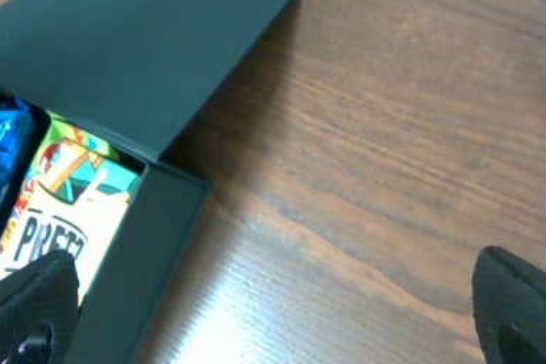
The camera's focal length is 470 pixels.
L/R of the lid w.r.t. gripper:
Left
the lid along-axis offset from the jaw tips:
23.4 cm
